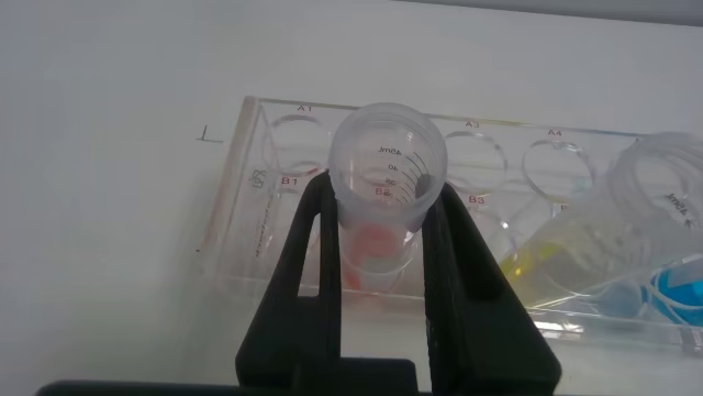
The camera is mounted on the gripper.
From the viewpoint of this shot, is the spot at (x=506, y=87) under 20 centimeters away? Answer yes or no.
no

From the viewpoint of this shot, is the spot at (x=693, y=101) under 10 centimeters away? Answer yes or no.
no

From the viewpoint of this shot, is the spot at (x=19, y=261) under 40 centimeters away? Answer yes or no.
yes

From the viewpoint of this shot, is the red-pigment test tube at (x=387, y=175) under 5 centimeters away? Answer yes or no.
no

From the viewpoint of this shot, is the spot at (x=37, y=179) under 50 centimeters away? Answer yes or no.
yes

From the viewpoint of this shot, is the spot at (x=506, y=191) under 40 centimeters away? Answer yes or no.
yes

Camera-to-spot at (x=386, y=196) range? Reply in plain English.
Roughly 12.7 centimeters from the viewpoint.

